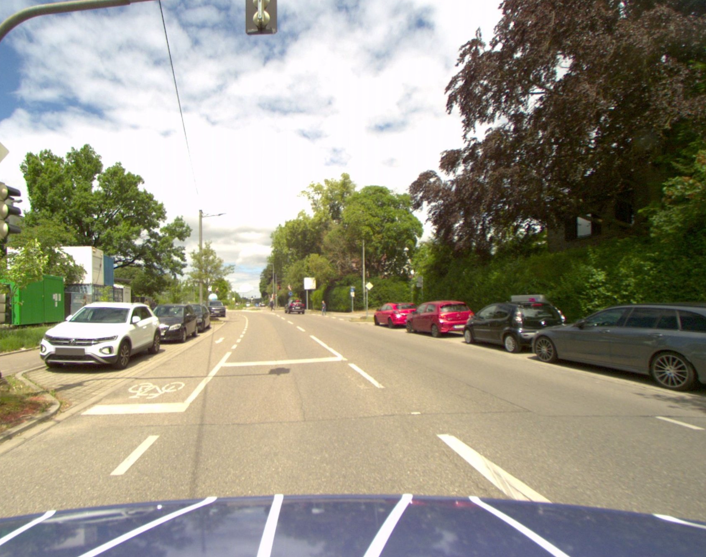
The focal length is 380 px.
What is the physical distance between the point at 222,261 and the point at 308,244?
40179 mm

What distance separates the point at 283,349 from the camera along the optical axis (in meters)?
11.9

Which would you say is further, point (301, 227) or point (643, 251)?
point (301, 227)

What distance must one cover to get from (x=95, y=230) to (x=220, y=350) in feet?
89.8

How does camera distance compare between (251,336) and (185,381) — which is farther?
(251,336)

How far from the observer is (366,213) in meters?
47.0

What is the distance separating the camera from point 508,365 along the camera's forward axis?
32.9 ft

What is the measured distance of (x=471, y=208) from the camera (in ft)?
69.0

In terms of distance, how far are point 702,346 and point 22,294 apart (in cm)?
2401

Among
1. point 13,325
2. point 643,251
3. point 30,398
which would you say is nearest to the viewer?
point 30,398

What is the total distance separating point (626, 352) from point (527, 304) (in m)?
9.19

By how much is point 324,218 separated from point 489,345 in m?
50.3

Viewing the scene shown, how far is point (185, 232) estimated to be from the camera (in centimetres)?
4213

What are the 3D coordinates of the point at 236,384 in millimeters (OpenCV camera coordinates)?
(-2423, 2173, 7365)

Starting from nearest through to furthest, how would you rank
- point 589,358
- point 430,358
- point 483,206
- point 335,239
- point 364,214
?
point 589,358 < point 430,358 < point 483,206 < point 364,214 < point 335,239

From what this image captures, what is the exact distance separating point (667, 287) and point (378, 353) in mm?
7951

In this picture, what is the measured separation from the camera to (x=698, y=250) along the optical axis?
1177 centimetres

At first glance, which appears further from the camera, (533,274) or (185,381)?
(533,274)

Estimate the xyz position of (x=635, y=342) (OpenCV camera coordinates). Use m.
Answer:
(4.96, 1.19, 7.98)

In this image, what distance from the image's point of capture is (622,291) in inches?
535

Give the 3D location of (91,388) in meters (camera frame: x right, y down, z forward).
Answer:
(-5.24, 2.18, 6.64)

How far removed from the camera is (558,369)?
9767 mm

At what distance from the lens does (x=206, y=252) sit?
26.0 m
